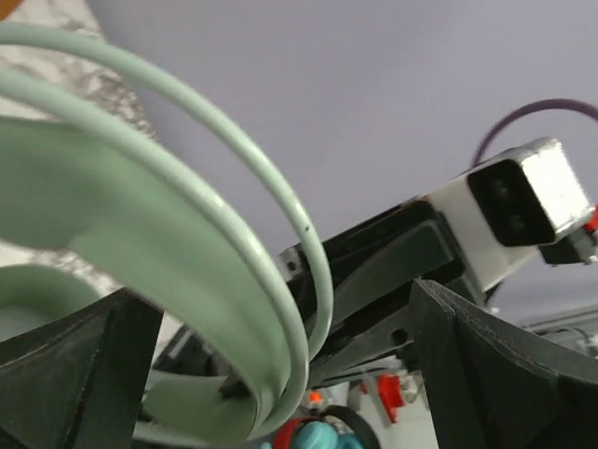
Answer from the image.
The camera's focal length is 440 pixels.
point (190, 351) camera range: 69.3 cm.
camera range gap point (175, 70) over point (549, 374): 72.7 cm.
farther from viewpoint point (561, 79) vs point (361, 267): Point (561, 79).
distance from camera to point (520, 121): 69.8 cm.
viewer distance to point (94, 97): 69.9 cm.
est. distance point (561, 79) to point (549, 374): 73.6 cm.
